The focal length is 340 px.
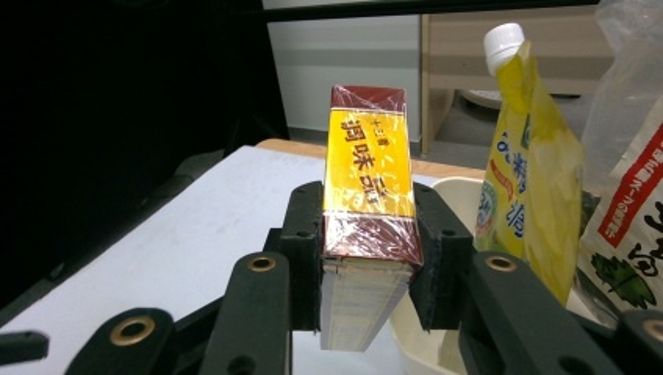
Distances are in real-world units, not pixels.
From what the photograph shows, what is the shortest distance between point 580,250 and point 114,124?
1.40 m

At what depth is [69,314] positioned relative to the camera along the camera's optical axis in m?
0.34

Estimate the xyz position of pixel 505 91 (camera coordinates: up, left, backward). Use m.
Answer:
(0.051, -0.093, -0.180)

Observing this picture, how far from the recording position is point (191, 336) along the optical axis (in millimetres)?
63

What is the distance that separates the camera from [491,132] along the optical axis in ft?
5.37

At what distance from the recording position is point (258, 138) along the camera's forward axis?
5.116ft

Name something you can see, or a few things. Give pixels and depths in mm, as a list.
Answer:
- white cap (504, 44): 177 mm

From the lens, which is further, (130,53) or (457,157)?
(457,157)

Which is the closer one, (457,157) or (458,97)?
(457,157)

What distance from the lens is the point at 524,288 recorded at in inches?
2.42

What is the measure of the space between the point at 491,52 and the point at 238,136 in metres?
1.43

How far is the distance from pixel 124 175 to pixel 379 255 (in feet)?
4.86

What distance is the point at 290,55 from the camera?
1554 millimetres

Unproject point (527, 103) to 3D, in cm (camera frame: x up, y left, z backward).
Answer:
(3.9, -9.2, -15.7)

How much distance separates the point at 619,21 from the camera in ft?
0.53

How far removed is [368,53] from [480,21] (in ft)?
1.41

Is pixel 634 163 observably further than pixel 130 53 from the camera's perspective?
No

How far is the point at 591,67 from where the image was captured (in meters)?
1.11
